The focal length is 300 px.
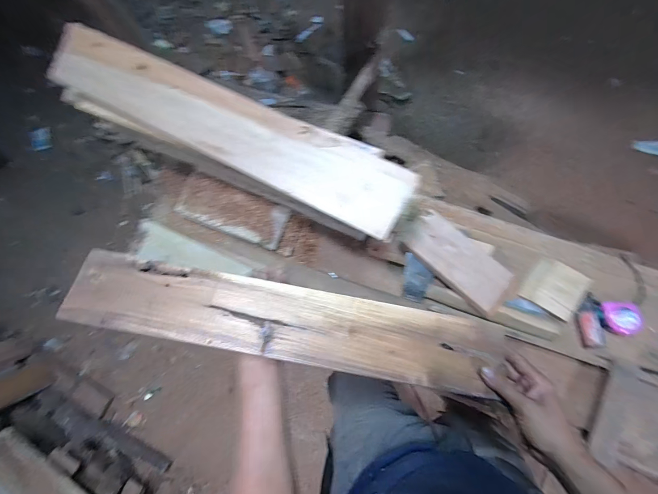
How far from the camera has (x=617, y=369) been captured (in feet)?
1.854

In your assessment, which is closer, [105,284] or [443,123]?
[105,284]

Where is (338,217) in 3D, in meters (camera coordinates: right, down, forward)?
(0.014, -0.044, 0.446)

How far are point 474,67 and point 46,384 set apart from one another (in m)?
2.707

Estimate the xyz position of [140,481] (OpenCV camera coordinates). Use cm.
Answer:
(-78.2, 97.1, 123.8)

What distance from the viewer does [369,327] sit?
0.436m

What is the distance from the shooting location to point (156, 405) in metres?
1.375

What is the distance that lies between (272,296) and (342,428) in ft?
1.090

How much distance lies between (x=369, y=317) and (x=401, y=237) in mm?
296

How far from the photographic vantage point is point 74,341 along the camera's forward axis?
1449 mm

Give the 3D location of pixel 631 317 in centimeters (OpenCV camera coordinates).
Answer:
(63.4, 14.8, 62.6)

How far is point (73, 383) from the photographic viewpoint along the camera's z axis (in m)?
1.418

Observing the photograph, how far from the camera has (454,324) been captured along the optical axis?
17.58 inches

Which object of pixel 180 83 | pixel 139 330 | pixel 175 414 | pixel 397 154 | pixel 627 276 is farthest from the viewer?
pixel 175 414

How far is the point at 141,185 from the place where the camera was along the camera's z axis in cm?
148.5

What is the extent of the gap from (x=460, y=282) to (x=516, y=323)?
153mm

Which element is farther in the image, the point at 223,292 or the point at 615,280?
the point at 615,280

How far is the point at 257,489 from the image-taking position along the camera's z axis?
35.0cm

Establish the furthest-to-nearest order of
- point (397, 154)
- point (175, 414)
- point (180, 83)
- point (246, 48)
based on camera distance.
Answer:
point (246, 48)
point (175, 414)
point (397, 154)
point (180, 83)

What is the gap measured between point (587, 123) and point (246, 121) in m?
1.929

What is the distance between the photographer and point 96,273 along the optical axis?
0.435 meters

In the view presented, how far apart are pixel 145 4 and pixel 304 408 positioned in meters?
2.227

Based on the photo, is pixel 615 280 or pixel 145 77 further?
pixel 615 280
